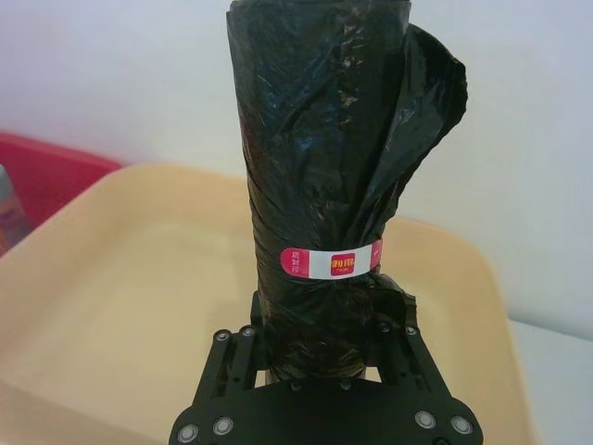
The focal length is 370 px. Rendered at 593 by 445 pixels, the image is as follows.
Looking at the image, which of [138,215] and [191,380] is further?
[138,215]

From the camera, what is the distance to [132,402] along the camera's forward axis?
26.5cm

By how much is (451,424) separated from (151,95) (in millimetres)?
338

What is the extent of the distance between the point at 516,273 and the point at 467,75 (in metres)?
0.209

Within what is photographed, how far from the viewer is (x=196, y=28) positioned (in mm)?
288

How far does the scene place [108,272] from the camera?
34.4 cm

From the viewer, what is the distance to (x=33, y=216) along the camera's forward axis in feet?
1.238

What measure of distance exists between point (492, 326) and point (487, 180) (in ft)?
0.401

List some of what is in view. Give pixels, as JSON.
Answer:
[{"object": "garbage bag", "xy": [329, 177]}]

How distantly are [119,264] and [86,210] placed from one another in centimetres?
6.4

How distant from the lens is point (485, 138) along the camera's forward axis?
29.1 cm

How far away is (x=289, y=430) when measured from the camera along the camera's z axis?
0.318 ft

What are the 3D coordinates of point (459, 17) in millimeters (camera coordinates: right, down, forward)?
(111, -140, 247)

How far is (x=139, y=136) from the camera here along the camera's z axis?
36.2 cm

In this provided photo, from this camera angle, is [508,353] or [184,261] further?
[184,261]

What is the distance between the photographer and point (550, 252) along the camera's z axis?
1.121 ft

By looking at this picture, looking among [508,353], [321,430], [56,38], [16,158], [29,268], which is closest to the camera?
[321,430]

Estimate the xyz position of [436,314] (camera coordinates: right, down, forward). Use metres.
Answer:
(0.137, 0.091, 0.356)
